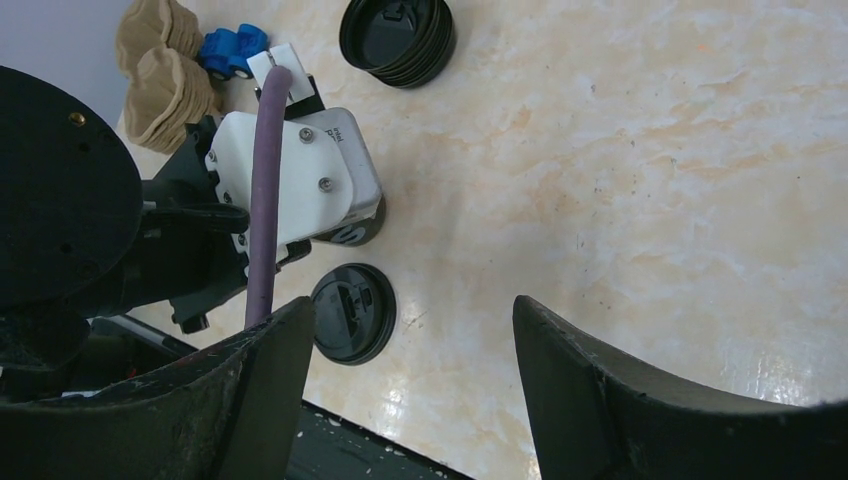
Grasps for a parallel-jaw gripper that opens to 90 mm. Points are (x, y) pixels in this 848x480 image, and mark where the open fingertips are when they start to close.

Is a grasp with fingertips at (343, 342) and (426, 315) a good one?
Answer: No

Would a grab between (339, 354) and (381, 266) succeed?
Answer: No

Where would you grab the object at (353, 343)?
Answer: [[323, 321], [401, 299]]

